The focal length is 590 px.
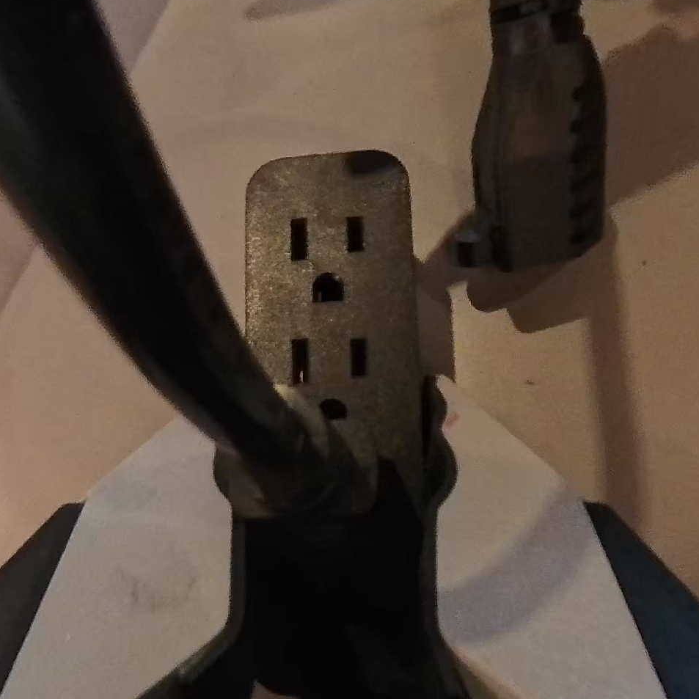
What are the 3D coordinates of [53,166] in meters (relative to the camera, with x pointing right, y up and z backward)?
(-0.018, 0.011, -0.038)

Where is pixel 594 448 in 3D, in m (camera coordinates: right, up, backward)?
(0.059, -0.025, -0.141)

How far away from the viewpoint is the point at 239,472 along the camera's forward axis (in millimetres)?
101

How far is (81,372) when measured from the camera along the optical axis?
181 millimetres

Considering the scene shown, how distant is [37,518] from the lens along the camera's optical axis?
0.165 m

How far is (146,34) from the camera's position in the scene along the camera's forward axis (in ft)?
0.764

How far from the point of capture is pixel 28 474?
6.74 inches

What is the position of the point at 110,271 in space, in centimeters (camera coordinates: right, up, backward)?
(-1.7, 0.5, -4.3)

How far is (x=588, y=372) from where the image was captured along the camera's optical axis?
0.149 metres

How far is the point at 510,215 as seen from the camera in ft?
0.463

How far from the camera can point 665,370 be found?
14.5 cm

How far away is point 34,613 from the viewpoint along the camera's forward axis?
0.070 meters
